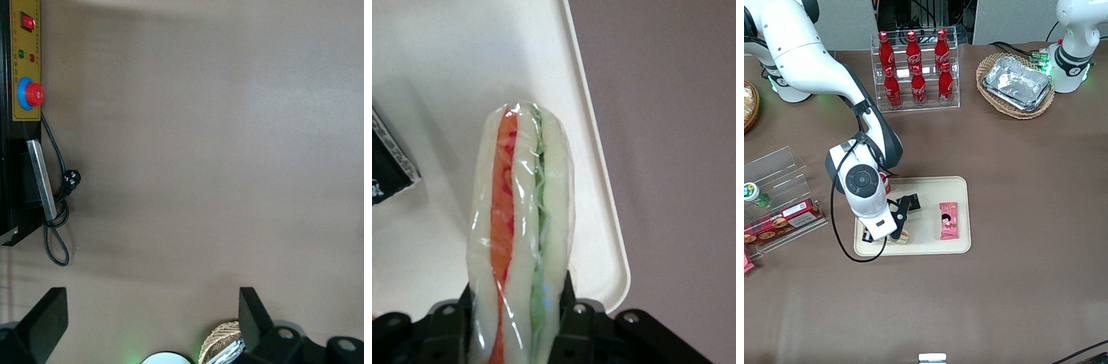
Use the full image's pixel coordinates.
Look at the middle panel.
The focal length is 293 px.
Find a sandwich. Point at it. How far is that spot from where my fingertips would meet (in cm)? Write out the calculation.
Where the fingertips would meet: at (523, 282), depth ≈ 15.5 cm
Sandwich: at (517, 228), depth ≈ 14.0 cm
Forward = object depth - fingertip depth = 14.0 - 15.5 = -1.5 cm
Right of the fingertips ≈ -0.2 cm
Down from the fingertips ≈ -3.1 cm
Straight-line distance = √(forward² + right² + down²) = √((-1.5)² + (-0.2)² + (-3.1)²) = 3.4 cm
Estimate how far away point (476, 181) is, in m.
0.154
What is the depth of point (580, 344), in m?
0.081
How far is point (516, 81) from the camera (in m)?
0.211
